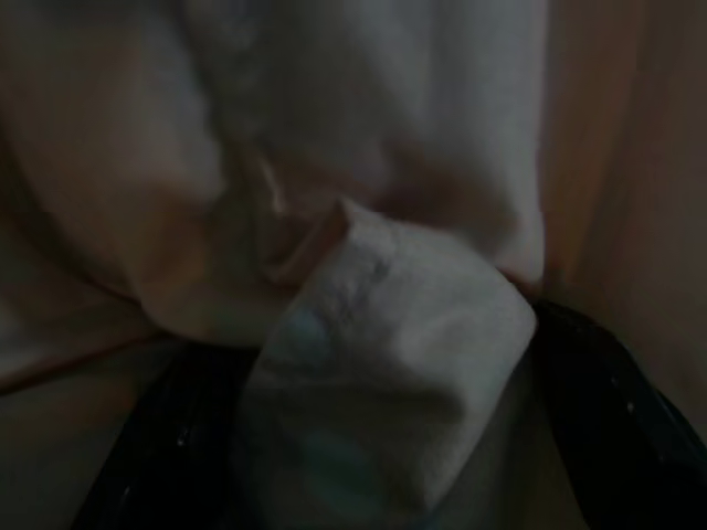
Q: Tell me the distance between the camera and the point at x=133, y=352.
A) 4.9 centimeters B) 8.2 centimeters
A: B
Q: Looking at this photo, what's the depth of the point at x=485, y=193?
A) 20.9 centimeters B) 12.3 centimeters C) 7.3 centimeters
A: C
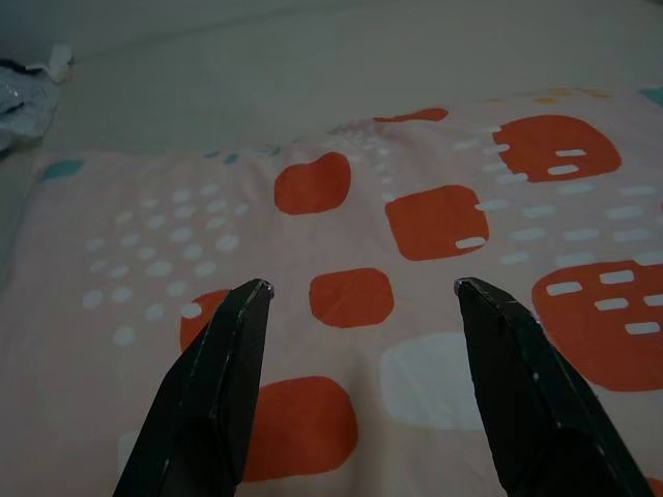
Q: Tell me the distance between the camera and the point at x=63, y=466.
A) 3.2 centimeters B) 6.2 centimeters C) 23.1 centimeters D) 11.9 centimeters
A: C
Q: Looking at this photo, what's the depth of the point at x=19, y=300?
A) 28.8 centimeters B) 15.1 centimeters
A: A
